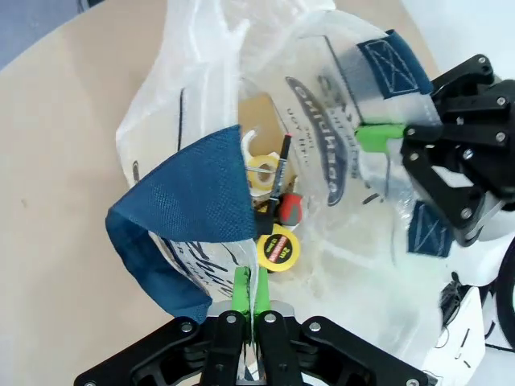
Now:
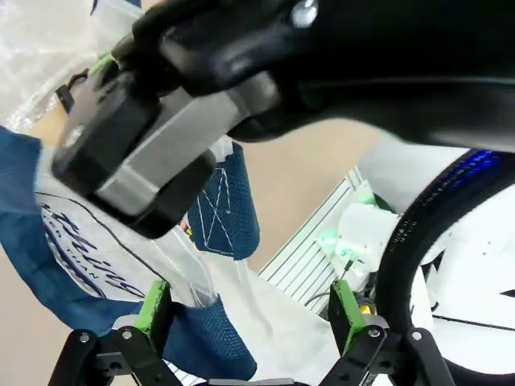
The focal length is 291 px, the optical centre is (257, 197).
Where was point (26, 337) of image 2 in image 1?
[127, 331]
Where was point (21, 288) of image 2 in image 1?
[132, 286]
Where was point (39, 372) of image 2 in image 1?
hidden
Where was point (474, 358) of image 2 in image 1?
out of view
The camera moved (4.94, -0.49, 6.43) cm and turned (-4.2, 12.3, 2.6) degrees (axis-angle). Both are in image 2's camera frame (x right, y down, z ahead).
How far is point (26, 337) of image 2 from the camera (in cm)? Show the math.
Same point in image 1: (127, 331)
Lens distortion: too large to triangulate
Depth ≈ 25.7 cm
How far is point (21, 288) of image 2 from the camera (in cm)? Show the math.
Same point in image 1: (132, 286)
Lens distortion: too large to triangulate
Depth ≈ 25.6 cm
